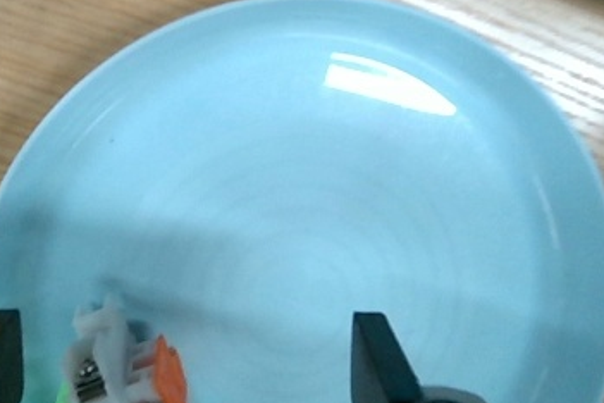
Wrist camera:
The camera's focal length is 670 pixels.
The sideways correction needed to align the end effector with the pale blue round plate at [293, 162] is 2.9 centimeters to the right.
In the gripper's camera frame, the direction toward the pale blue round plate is up.
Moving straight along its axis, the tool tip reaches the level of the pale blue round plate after 3.3 centimeters.
